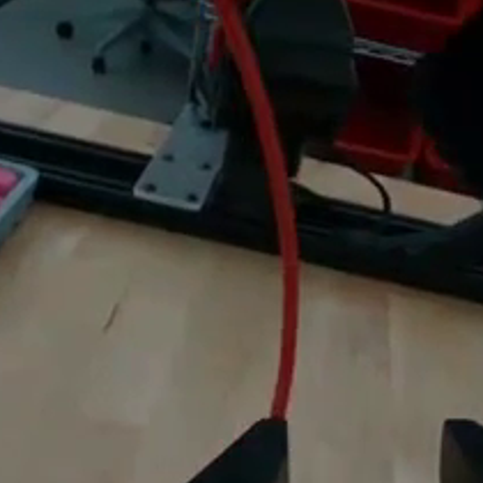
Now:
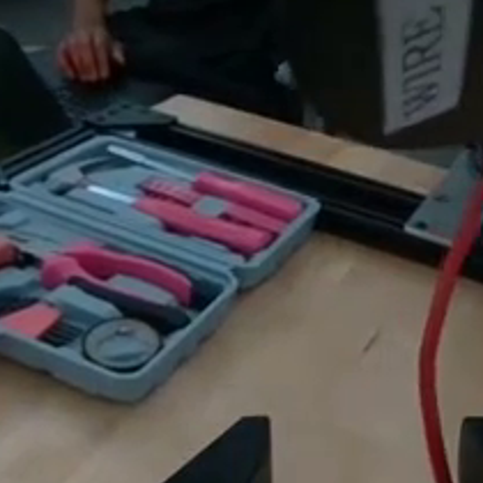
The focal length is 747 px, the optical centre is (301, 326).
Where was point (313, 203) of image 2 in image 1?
[30, 172]
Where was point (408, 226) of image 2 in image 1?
[136, 190]
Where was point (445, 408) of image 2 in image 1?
[195, 377]
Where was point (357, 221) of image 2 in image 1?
[80, 189]
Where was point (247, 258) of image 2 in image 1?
out of view
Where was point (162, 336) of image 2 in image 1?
out of view
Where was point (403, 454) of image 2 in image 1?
[158, 432]
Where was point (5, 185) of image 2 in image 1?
out of view
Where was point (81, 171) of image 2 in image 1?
out of view
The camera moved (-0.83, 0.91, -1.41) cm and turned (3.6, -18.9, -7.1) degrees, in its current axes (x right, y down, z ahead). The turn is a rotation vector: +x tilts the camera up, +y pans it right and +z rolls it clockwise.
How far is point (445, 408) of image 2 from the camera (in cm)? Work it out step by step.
Match in image 1: (195, 377)
Lens distortion: small
Corrected for the turn = (195, 377) rotated by (-3.6, 18.9, 7.1) degrees = (435, 427)
Disparity in y = 427 - 408 = 19 px
Pixels from centre = 427 - 326 = 101 px
Depth = (focal length * move down - pixels from centre * move ahead) / disparity = (747 * 0.91 - 101 * (-1.41)) / 19 = (679.77 - (-142.41)) / 19 = 822.18 / 19 = 43.3 cm
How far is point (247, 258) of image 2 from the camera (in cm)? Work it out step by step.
Match in image 1: out of view, so can't triangulate
Depth ≈ 51.4 cm
